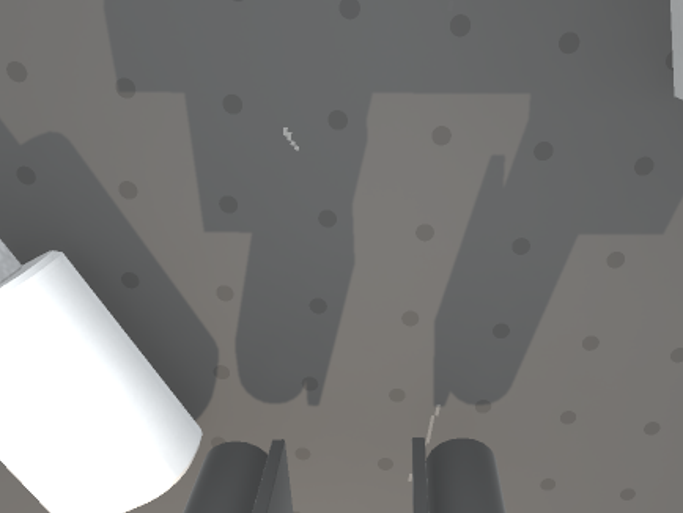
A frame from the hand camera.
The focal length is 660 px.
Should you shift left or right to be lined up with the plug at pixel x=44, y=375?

left

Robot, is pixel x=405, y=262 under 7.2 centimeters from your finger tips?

yes

